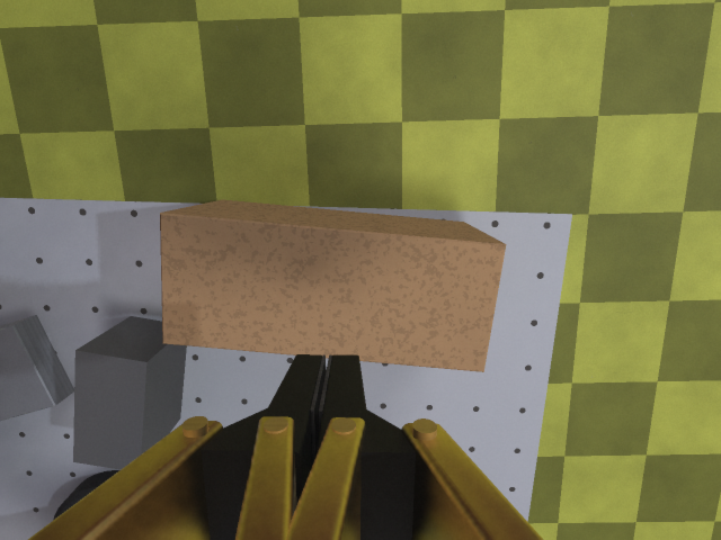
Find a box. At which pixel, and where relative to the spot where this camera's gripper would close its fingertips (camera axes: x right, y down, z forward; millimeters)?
(329, 284), offset (-5, -27, 73)

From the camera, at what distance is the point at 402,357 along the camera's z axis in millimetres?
197

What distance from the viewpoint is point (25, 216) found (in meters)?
0.27

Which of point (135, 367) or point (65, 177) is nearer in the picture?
point (135, 367)

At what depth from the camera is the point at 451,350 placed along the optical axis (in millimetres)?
196

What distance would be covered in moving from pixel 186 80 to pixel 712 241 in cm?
34.3

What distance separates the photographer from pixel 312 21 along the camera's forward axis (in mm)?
242

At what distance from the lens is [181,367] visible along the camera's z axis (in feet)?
0.94

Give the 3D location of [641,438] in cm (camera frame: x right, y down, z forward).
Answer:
(20.3, 12.1, 30.2)

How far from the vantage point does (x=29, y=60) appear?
24.9 cm

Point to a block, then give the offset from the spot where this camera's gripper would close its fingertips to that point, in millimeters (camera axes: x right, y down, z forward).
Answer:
(125, 393), offset (-123, 36, 119)

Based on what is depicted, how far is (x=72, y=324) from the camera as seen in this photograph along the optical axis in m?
0.29

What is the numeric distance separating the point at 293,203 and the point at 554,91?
0.561 ft

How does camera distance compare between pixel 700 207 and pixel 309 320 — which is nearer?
pixel 309 320

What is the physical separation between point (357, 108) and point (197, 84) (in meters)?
0.10

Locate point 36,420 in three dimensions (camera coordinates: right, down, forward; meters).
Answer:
(-0.235, 0.109, 0.304)

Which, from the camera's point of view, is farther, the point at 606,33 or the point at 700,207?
the point at 700,207

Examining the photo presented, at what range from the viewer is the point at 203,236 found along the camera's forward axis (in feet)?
0.61

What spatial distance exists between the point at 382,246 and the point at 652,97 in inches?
7.81
